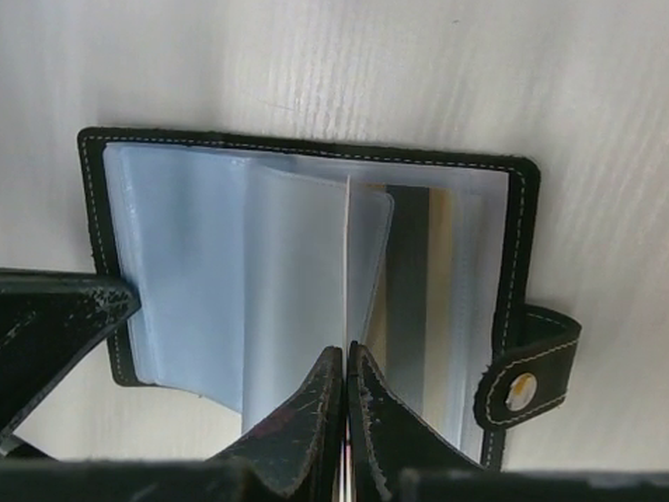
The distance between the lens and the point at <558, 101> is 13.9 cm.
The offset in depth of the point at <51, 46> relative to the point at <317, 52> is 4.9 cm.
Seen from the camera, the point at <52, 188> lies at a depth of 23.6 cm.
